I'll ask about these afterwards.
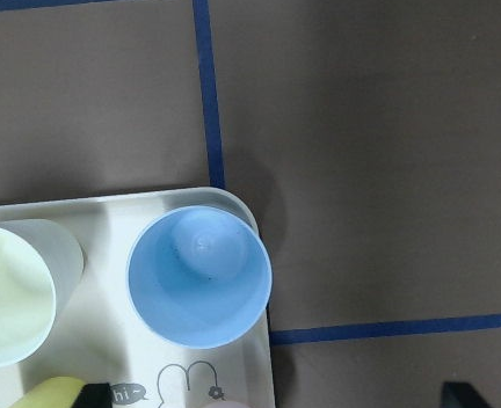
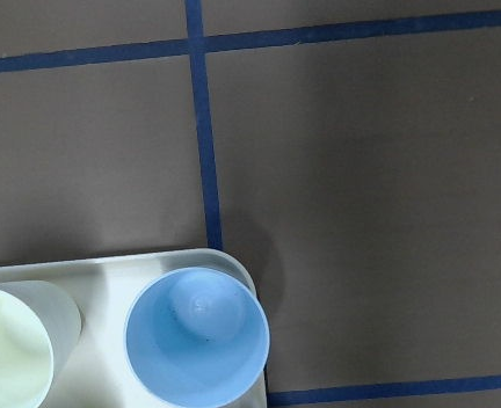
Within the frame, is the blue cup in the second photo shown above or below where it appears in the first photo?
below
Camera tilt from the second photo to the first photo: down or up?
down
